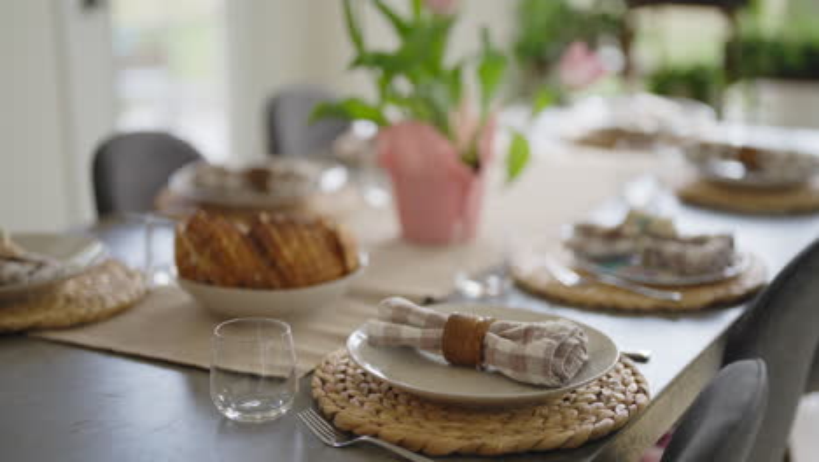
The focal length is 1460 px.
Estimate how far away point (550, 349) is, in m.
1.547
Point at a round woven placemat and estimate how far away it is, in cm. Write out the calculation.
Location: (476, 427)
Opposite edges: (319, 406), (644, 406)
Size in the image = 644 − 319 = 325 px
True size ≈ 34.2 cm
Depth = focal length × true size ÷ size in the image = 1460 × 34.2 ÷ 325 = 153.6 cm
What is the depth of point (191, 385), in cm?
163.4
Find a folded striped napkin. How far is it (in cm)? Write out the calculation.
Location: (499, 342)
Opposite edges: (368, 321), (587, 359)
Size in the image = √((587 − 368)² + (359 − 321)²) = 222 px
True size ≈ 24.0 cm
Depth = focal length × true size ÷ size in the image = 1460 × 24.0 ÷ 222 = 157.8 cm
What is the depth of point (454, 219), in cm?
222.2
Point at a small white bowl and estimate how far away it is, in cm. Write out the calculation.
Location: (268, 298)
Opposite edges: (188, 293), (345, 291)
Size in the image = √((345 − 188)² + (293 − 291)²) = 157 px
True size ≈ 19.4 cm
Depth = focal length × true size ÷ size in the image = 1460 × 19.4 ÷ 157 = 180.4 cm
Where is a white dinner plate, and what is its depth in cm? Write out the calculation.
Location: (473, 380)
Opposite edges: (361, 366), (616, 359)
Size in the image = √((616 − 361)² + (366 − 359)²) = 255 px
True size ≈ 27.8 cm
Depth = focal length × true size ÷ size in the image = 1460 × 27.8 ÷ 255 = 159.2 cm
